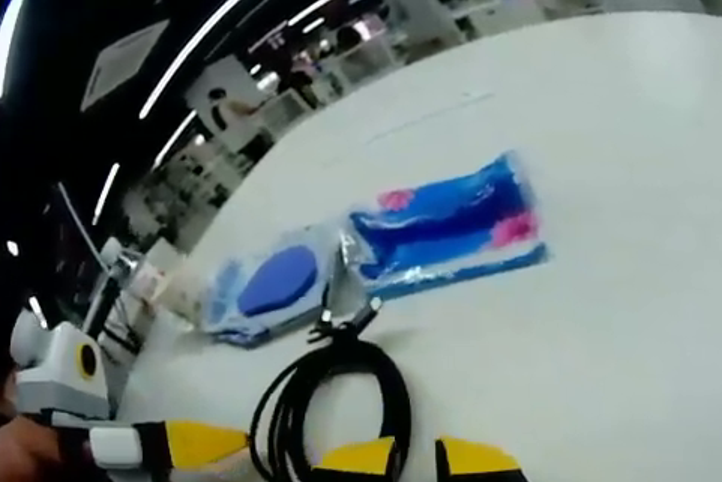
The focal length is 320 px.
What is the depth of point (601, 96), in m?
0.254
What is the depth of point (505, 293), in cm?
17.5
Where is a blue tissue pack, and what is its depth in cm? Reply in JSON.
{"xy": [427, 236], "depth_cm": 21.9}
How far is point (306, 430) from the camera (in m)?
0.180
